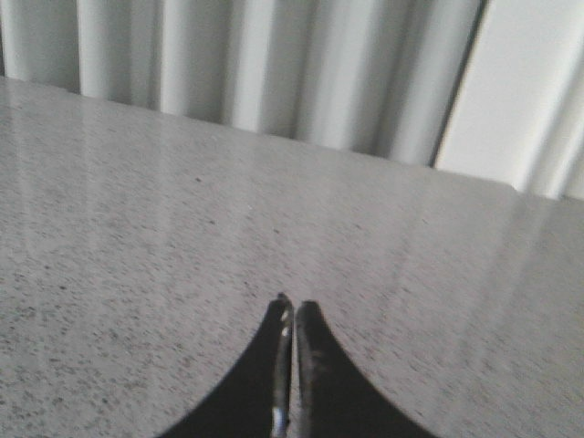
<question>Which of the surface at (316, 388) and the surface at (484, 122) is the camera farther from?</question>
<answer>It's the surface at (484, 122).</answer>
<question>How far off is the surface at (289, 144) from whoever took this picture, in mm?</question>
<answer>It's 652 mm away.</answer>
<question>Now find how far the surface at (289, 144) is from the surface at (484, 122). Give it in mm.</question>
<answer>Roughly 277 mm in a straight line.</answer>
